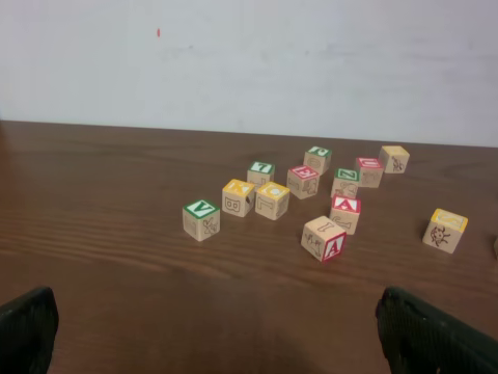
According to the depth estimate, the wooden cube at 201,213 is 35.7 centimeters from the camera.
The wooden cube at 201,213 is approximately 3.9 centimeters in width.
